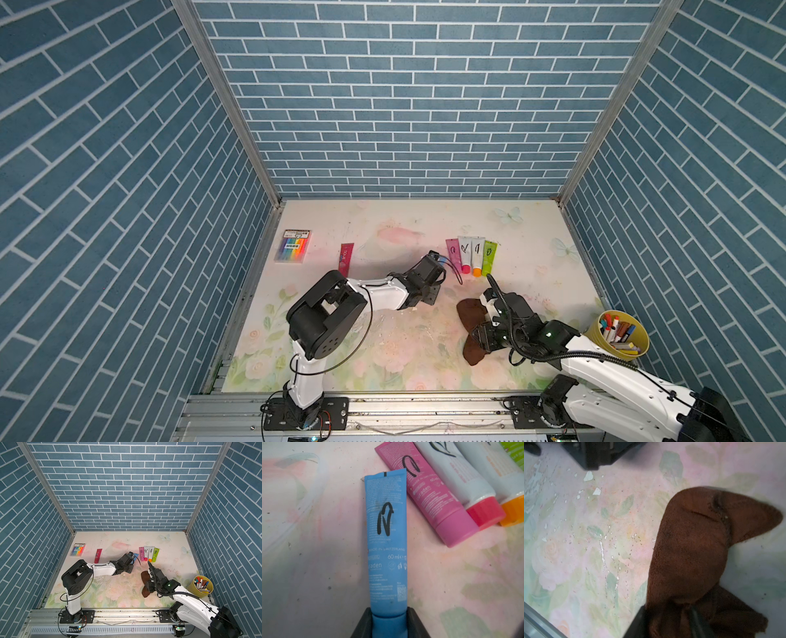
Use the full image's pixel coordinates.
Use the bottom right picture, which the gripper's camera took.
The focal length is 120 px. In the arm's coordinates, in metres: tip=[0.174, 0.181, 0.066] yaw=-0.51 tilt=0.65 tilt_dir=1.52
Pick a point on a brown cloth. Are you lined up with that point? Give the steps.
Brown cloth: pixel (692, 541)
Where the gripper would land if lowered straight down: (679, 590)
Error right in the picture ≈ 0.019 m
Error up in the picture ≈ 0.053 m
Picture right, in the arm's axes = (cos(yaw), sin(yaw)) = (cos(-0.51), sin(-0.51)) = (0.873, -0.488)
Picture up, in the arm's axes = (-sin(yaw), cos(yaw)) = (0.488, 0.873)
Move = error right · picture right + error up · picture up = 0.019 · (0.873, -0.488) + 0.053 · (0.488, 0.873) = (0.042, 0.037) m
Target = tip + move = (0.174, 0.181) + (0.042, 0.037) = (0.216, 0.218) m
Distance to move = √(0.042² + 0.037²) = 0.056 m
Lined up (within 0.02 m)? 0.056 ≥ 0.02, so no
